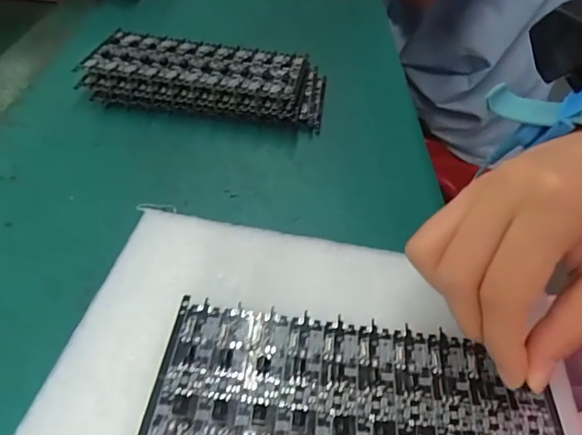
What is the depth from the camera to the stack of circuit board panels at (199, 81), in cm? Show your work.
Edge pixels: (75, 66), (324, 99)
True size across the view: about 19.5 cm
Size in pixels = sqrt((324 - 75)^2 + (99 - 66)^2) = 251 px
Focal length: about 470 px
Distance from the camera = focal length * true size / size in pixels = 470 * 19.5 / 251 = 36.5 cm
